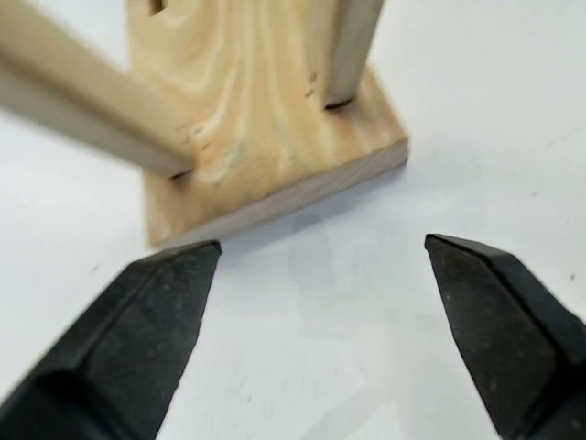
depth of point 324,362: 0.13 metres
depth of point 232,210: 0.12 metres
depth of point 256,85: 0.14 metres
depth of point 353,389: 0.12 metres
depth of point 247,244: 0.15 metres
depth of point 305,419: 0.12 metres
